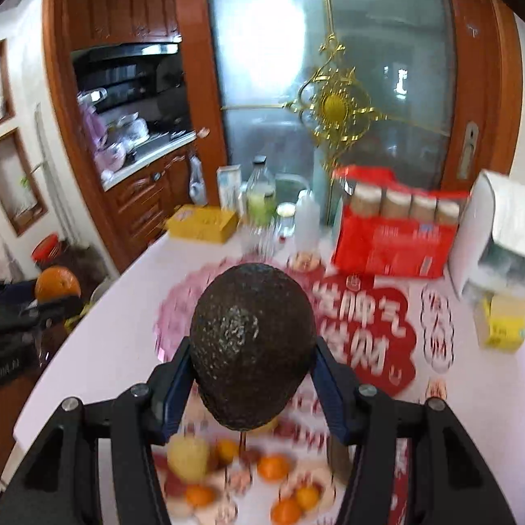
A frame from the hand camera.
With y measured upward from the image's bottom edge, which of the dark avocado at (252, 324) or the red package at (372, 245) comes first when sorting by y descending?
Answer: the red package
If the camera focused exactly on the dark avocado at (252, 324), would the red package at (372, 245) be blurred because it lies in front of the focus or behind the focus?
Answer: behind the focus
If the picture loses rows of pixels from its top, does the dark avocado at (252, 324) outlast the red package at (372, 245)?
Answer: yes
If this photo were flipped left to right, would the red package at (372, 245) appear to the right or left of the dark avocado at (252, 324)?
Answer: left
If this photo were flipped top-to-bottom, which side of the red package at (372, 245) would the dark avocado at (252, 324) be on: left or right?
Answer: left
